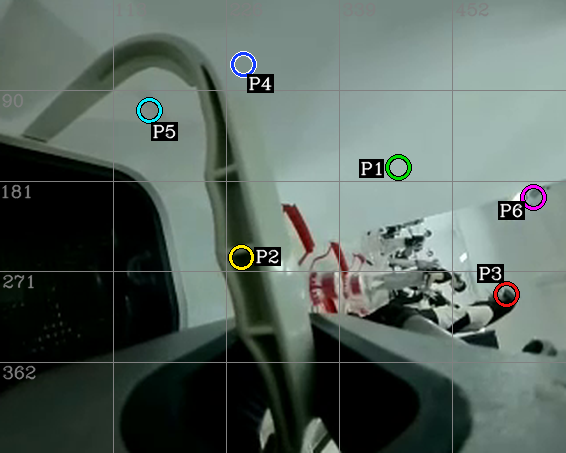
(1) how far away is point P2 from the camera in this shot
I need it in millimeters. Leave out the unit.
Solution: 90
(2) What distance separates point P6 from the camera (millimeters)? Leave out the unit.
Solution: 3121
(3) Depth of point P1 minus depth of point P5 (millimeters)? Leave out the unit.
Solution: 189
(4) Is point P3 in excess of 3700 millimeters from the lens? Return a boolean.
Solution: false
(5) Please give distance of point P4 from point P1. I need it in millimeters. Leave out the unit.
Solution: 386
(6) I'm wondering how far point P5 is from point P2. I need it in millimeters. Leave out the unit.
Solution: 342
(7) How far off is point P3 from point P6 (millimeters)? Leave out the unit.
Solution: 2570
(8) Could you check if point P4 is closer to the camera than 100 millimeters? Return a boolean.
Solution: false
